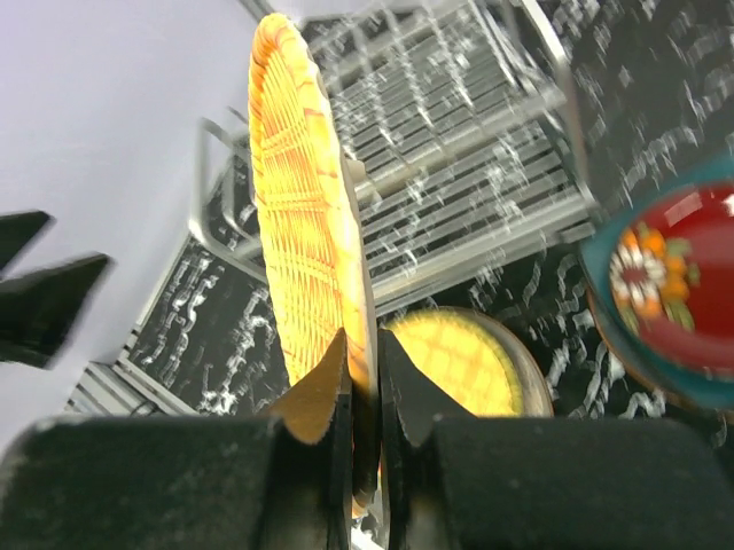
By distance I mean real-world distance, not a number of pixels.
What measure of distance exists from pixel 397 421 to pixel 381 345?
5.0cm

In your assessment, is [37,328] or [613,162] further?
[613,162]

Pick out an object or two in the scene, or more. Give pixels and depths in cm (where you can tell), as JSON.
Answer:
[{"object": "teal plate", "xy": [601, 293], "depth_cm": 38.5}, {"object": "orange woven plate", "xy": [304, 217], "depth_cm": 19.7}, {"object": "red patterned plate", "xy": [677, 287], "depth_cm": 35.9}, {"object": "silver wire dish rack", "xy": [459, 136]}]

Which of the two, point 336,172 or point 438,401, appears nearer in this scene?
point 438,401

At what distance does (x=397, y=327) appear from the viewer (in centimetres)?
46.7

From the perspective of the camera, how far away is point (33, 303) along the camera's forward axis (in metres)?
0.29

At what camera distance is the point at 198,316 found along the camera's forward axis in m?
0.70

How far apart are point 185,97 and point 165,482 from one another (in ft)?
2.96

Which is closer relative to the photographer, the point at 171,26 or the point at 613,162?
the point at 613,162

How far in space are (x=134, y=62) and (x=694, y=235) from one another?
805 millimetres

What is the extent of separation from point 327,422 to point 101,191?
2.664 ft

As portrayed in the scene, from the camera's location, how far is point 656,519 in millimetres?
29

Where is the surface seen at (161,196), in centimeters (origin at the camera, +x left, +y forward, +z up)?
(38.5, 81.8, 15.3)

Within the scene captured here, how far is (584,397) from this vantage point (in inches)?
16.10

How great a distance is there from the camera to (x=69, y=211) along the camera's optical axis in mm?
707

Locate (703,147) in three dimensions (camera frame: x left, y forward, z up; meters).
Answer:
(-0.326, 0.435, 0.130)

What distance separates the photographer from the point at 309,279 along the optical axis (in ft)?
0.68

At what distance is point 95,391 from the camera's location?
758 mm
